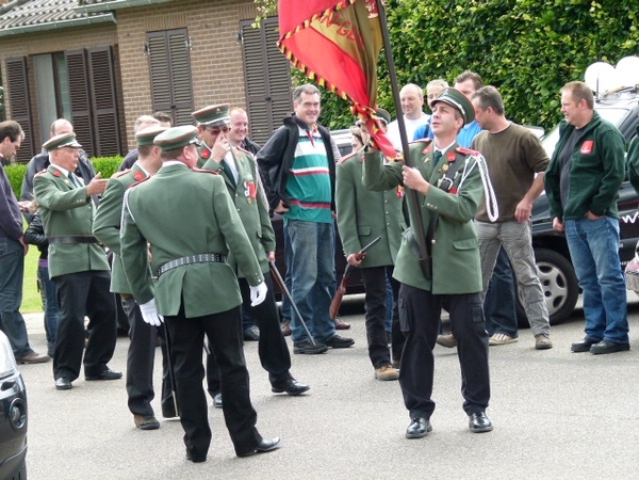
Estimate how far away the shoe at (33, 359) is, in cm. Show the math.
Opposite edges: (16, 360), (49, 357)
Physical size parallel to the image plane ≈ 25.2 cm
Size in pixels = √((49 − 16)² + (360 − 357)²) = 33 px
Focal length ≈ 2390 px
Depth = focal length × physical size ÷ size in pixels = 2390 × 25.2 ÷ 33 = 1825.1 cm
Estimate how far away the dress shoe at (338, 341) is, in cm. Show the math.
Opposite edges: (323, 342), (354, 342)
Physical size parallel to the image plane ≈ 22.5 cm
Size in pixels = 354 − 323 = 31 px
Depth = focal length × physical size ÷ size in pixels = 2390 × 22.5 ÷ 31 = 1734.7 cm
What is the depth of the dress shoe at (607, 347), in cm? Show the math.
Opposite edges: (590, 348), (630, 345)
Physical size parallel to the image plane ≈ 26.6 cm
Size in pixels = √((630 − 590)² + (348 − 345)²) = 40 px
Depth = focal length × physical size ÷ size in pixels = 2390 × 26.6 ÷ 40 = 1589.3 cm
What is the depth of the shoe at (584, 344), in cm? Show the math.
Opposite edges: (572, 352), (597, 341)
Physical size parallel to the image plane ≈ 18.9 cm
Size in pixels = √((597 − 572)² + (352 − 341)²) = 27 px
Depth = focal length × physical size ÷ size in pixels = 2390 × 18.9 ÷ 27 = 1673.0 cm
